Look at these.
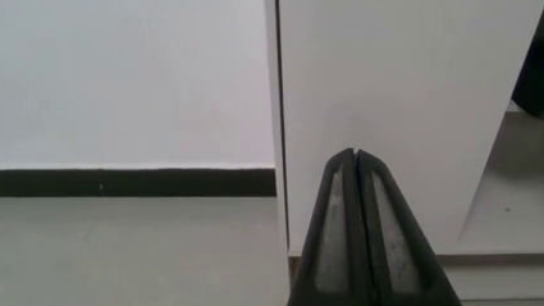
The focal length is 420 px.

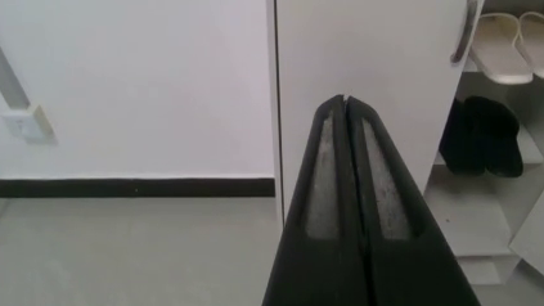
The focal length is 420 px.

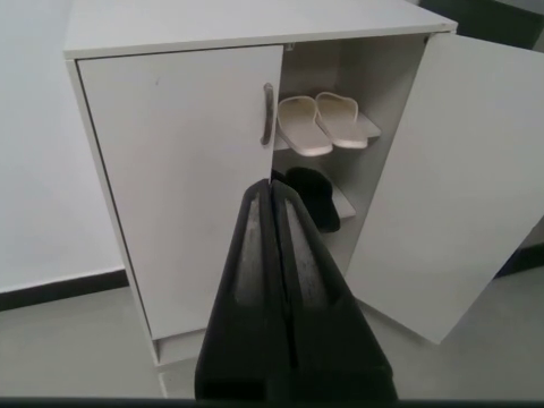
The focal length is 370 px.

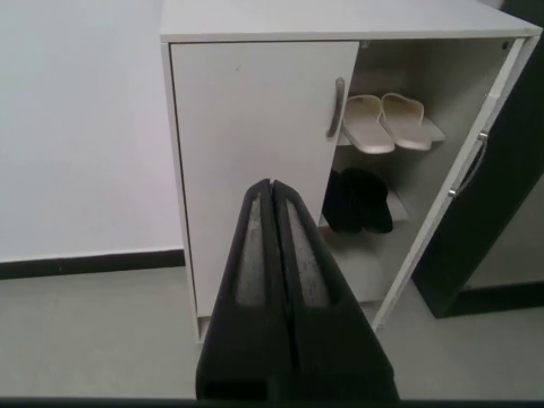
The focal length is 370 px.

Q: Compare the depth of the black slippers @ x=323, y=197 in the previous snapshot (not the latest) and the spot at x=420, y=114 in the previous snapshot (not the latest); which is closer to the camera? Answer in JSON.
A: {"answer": "spot at x=420, y=114 in the previous snapshot (not the latest)"}
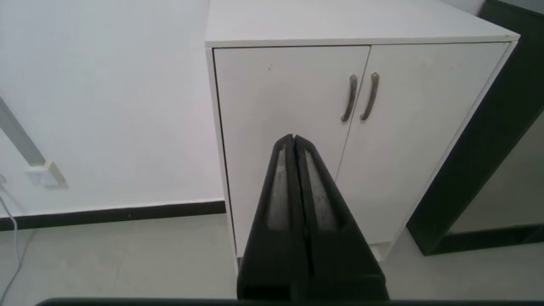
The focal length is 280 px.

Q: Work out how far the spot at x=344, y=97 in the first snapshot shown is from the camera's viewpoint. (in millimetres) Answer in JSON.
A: {"answer_mm": 419}
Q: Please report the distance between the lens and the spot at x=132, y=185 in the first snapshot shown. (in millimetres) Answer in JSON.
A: {"answer_mm": 857}
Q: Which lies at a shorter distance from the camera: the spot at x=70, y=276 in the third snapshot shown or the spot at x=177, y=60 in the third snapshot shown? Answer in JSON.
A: {"answer": "spot at x=177, y=60 in the third snapshot shown"}
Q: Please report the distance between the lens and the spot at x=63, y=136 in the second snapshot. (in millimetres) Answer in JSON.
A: {"answer_mm": 1000}
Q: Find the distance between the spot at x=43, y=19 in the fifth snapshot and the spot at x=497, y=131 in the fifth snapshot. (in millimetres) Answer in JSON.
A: {"answer_mm": 1048}
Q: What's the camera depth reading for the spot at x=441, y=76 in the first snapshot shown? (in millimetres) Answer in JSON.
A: {"answer_mm": 403}
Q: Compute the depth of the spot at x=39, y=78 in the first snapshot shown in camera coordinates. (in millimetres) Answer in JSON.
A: {"answer_mm": 744}
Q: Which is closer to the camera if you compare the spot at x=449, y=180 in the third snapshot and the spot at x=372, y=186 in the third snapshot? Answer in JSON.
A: {"answer": "spot at x=449, y=180 in the third snapshot"}
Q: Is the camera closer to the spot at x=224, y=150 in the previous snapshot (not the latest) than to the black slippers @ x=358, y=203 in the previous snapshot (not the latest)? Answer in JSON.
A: {"answer": true}
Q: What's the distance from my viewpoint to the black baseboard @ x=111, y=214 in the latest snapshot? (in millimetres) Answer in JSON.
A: {"answer_mm": 983}
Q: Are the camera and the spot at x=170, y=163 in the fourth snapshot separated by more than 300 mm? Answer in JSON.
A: {"answer": true}
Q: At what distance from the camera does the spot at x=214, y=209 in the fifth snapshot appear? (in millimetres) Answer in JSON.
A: {"answer_mm": 1037}
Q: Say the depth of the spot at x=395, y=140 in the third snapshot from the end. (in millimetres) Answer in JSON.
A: {"answer_mm": 647}
